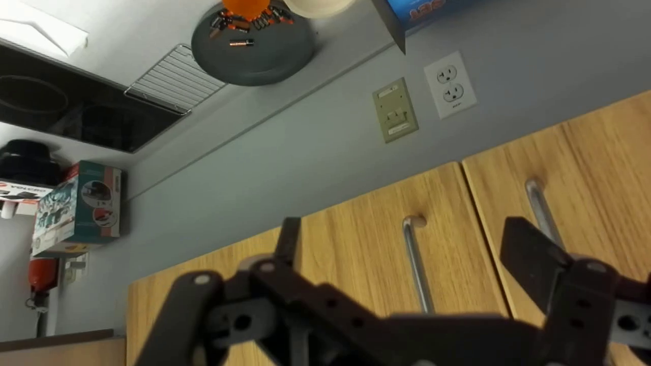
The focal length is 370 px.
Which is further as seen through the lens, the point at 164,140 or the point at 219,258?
the point at 164,140

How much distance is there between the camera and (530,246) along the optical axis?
0.137 m

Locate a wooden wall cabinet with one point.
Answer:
(366, 254)

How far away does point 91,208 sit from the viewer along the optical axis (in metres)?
1.143

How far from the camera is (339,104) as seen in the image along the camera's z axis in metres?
0.803

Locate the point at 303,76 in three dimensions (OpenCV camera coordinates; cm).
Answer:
(-5.4, -25.1, 87.5)

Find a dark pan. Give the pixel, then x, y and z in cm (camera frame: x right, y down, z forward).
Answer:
[254, 51], at (-15.9, -29.2, 82.1)

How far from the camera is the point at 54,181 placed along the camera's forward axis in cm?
116.8

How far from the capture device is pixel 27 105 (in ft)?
2.922

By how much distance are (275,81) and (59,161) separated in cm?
77.9

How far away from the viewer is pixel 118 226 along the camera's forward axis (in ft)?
3.874

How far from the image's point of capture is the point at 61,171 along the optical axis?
1.194m

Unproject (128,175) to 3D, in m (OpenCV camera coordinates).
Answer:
(-0.668, -0.026, 1.260)

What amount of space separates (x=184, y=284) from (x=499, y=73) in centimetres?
64.7

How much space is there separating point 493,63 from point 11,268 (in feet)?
5.703

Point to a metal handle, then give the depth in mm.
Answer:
(418, 265), 259 mm

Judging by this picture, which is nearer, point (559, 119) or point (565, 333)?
point (565, 333)

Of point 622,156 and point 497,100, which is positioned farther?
point 497,100

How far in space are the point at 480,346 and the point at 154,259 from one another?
1160 mm

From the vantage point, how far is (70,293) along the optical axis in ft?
4.453
